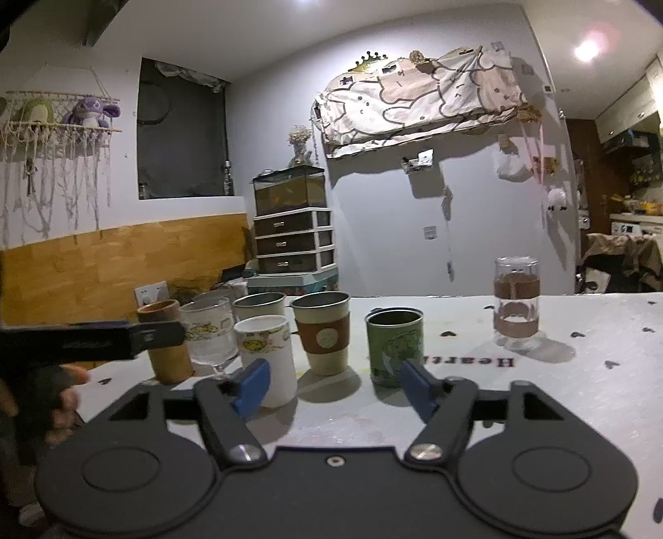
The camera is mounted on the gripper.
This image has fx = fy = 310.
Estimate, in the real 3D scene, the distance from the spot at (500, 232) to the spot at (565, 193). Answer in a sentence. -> Between the spot at (500, 232) and the spot at (565, 193), the distance is 0.342 m.
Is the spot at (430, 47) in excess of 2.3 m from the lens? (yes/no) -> No.
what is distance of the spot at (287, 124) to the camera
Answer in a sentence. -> The distance between the lens and the spot at (287, 124) is 1.460 m.
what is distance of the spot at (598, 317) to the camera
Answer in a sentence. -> The photo places the spot at (598, 317) at a depth of 0.426 m.
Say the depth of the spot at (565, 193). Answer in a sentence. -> The distance between the camera and the spot at (565, 193) comes out to 0.950 m.
